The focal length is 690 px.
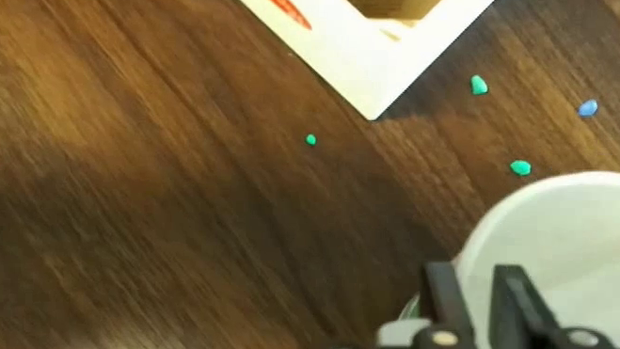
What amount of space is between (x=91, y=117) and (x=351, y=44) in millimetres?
115

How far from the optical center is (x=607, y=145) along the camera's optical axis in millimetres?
311

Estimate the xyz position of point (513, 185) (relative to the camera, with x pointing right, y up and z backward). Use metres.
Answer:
(0.090, -0.005, -0.302)

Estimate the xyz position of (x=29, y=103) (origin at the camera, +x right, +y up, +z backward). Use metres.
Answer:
(-0.116, 0.029, -0.297)

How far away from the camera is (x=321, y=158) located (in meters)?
0.299

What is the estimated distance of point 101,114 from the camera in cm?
29.7

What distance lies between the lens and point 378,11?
27.3 centimetres

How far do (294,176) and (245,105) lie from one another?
3.7 cm

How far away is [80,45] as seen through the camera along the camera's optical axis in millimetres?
305

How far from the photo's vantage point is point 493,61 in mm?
317

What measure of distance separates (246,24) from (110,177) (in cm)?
8.9

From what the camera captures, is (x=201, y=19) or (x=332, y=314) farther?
(x=201, y=19)

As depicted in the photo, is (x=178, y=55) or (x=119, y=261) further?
(x=178, y=55)

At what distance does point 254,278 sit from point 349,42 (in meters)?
0.101

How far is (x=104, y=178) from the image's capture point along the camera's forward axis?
290mm

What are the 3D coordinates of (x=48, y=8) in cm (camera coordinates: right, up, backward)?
(-11.1, 7.0, -30.8)

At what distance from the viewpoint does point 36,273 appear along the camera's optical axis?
0.913 ft

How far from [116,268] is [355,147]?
112 millimetres

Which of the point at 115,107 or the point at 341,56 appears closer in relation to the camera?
the point at 341,56

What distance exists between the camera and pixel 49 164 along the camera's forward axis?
29.0cm

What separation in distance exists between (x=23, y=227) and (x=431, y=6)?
18.5cm
